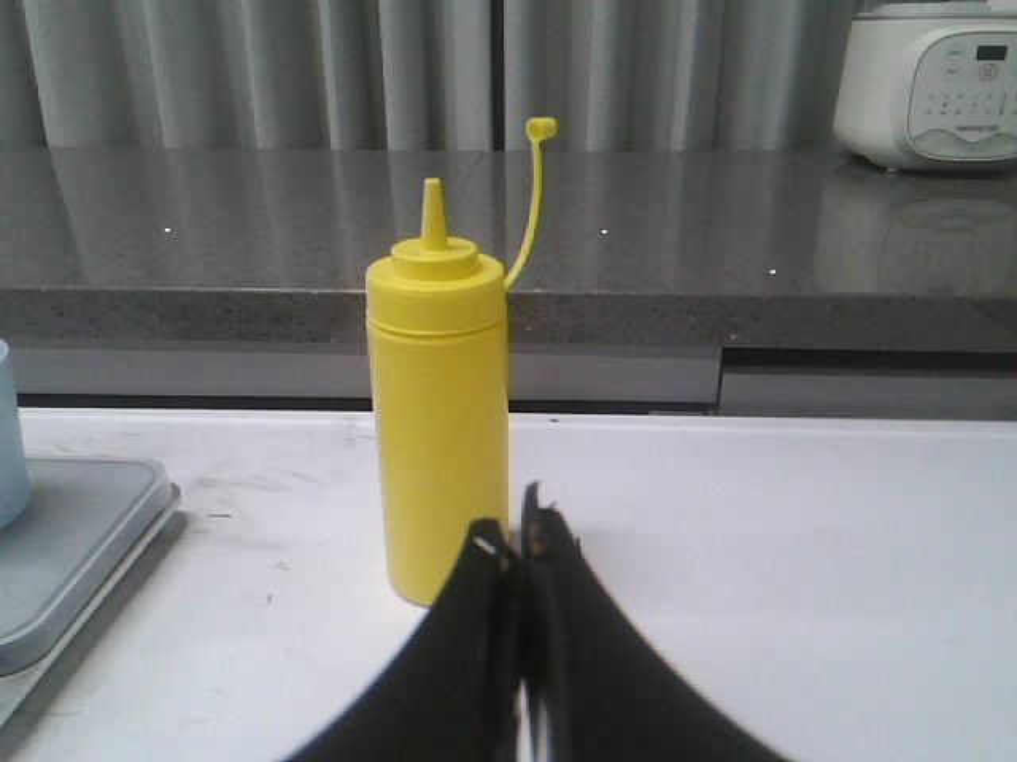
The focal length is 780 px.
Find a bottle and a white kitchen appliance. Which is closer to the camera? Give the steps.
Bottle: pixel (439, 405), depth ~ 32.6 cm
White kitchen appliance: pixel (930, 80), depth ~ 77.6 cm
Depths: 32.6 < 77.6
Answer: bottle
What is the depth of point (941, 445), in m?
0.52
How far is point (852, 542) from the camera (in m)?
0.42
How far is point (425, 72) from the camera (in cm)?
108.8
